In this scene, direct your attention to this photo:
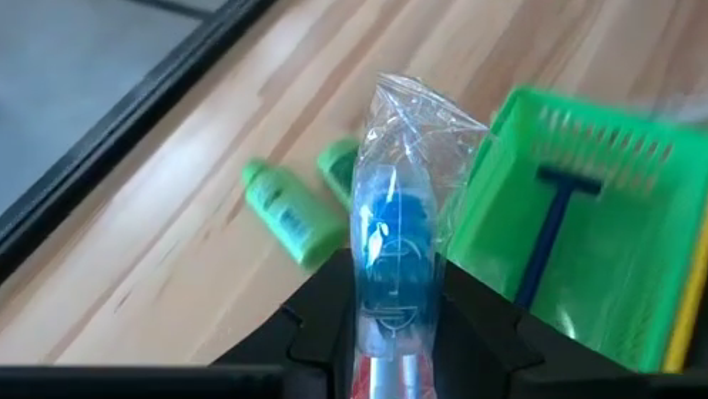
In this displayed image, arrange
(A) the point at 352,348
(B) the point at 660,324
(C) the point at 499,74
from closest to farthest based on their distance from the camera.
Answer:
(A) the point at 352,348, (B) the point at 660,324, (C) the point at 499,74

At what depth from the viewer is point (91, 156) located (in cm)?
39.6

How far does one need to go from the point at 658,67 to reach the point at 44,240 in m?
0.51

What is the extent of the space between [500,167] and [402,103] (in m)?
0.22

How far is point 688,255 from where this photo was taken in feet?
0.71

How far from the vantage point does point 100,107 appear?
6.242 feet

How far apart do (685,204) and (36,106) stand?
2391 millimetres

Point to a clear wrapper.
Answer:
(395, 211)

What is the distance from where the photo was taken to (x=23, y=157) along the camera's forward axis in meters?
1.80

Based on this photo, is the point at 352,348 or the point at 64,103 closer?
the point at 352,348

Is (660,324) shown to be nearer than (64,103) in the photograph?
Yes

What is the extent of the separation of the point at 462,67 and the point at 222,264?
0.25m

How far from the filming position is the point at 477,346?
67 millimetres

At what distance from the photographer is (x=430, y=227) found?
87 millimetres

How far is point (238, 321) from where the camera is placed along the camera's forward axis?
0.30 metres

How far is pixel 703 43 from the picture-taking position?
360mm

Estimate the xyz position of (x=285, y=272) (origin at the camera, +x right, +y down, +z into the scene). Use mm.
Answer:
(-47, 50, 314)

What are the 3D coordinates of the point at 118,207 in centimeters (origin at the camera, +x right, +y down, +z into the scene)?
(-19.4, 0.6, 37.6)
